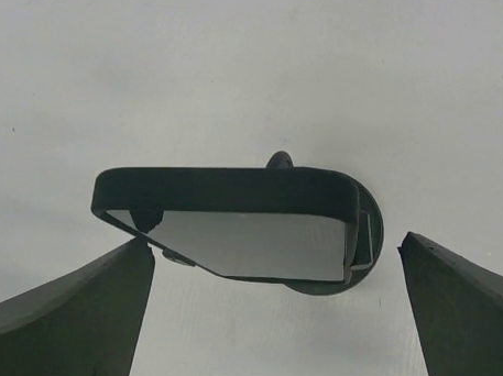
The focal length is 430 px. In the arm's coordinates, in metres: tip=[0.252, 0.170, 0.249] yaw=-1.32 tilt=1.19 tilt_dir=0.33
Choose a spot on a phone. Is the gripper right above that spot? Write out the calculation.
Phone: pixel (237, 219)
Spot straight below the gripper: (276, 244)
Gap right in the picture ≈ -0.006 m
Gap up in the picture ≈ 0.002 m
Picture right, in the arm's axes = (cos(yaw), sin(yaw)) = (cos(-1.32), sin(-1.32)) = (0.248, -0.969)
Picture up, in the arm's axes = (-sin(yaw), cos(yaw)) = (0.969, 0.248)
Move = gap right × picture right + gap up × picture up = -0.006 × (0.248, -0.969) + 0.002 × (0.969, 0.248) = (0.000, 0.006) m
New position = tip + move = (0.252, 0.170) + (0.000, 0.006) = (0.252, 0.176) m
Distance to move = √(0.000² + 0.006²) = 0.006 m
Lined up (within 0.02 m)? 0.006 < 0.02, so yes
